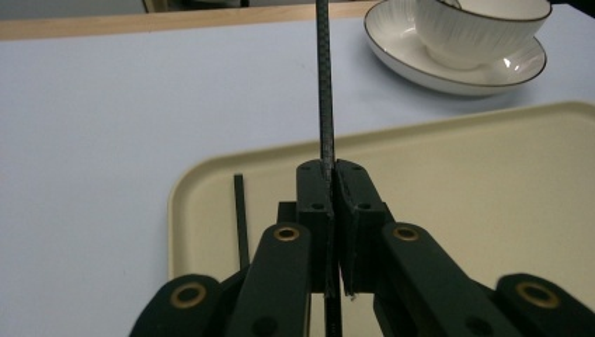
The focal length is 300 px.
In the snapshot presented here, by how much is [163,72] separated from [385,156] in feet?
0.720

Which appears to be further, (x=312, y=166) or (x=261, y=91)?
(x=261, y=91)

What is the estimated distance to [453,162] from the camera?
233 mm

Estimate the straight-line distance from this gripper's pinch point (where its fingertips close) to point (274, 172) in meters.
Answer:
0.107

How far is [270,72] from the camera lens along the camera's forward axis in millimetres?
300

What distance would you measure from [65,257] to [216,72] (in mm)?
197

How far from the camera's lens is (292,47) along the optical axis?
332mm

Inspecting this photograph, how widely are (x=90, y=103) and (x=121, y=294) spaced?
6.87 inches

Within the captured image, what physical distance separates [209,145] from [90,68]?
0.161m

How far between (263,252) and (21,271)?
179 mm

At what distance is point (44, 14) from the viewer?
109.7 cm

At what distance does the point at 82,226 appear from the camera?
18.3 centimetres

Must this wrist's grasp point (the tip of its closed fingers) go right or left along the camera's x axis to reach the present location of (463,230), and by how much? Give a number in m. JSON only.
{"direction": "right", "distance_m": 0.097}

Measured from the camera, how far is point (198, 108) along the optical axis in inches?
10.19

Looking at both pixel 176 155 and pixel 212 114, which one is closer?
pixel 176 155

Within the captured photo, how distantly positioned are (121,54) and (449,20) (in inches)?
12.26

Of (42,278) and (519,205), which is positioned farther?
(519,205)

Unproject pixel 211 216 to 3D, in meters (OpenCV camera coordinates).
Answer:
(-0.053, 0.031, 0.190)

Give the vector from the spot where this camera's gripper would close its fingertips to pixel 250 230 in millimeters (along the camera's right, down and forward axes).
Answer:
(-39, 32, 73)

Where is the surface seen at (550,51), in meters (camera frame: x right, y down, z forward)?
(0.307, -0.141, 0.363)

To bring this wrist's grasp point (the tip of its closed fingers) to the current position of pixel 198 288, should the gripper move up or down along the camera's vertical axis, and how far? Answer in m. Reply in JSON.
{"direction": "down", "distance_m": 0.016}

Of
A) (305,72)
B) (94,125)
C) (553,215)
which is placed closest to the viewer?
(553,215)

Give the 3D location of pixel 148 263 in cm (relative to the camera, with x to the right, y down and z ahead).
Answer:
(-8.4, 5.4, 17.2)

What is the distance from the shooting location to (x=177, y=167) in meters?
0.217

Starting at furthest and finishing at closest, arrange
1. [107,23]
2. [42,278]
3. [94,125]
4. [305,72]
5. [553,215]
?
[107,23], [305,72], [94,125], [553,215], [42,278]

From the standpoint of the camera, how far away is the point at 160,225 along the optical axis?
0.188 meters

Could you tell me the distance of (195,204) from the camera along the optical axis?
19.4 centimetres
